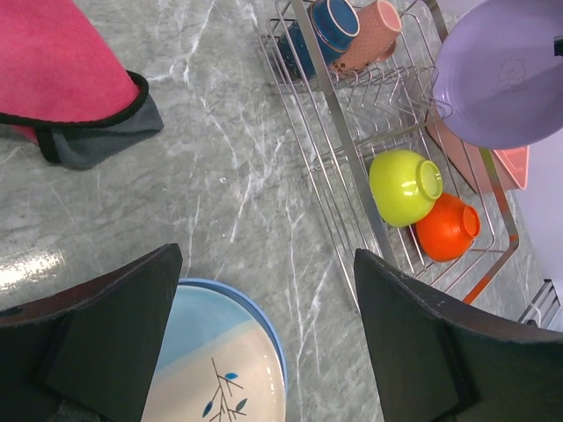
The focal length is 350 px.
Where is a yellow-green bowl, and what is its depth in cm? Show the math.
Pixel: (405, 180)
Endpoints: (395, 150), (418, 220)
Size in pixels = sqrt((418 - 395)**2 + (220 - 150)**2) = 74 px
Physical size ~ 10.0 cm
Distance = focal length * physical size / size in pixels = 350 * 10.0 / 74 = 47.3 cm
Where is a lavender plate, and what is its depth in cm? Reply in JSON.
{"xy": [499, 65], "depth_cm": 47.3}
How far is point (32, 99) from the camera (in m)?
0.252
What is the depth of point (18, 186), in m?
0.262
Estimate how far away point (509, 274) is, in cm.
74.1
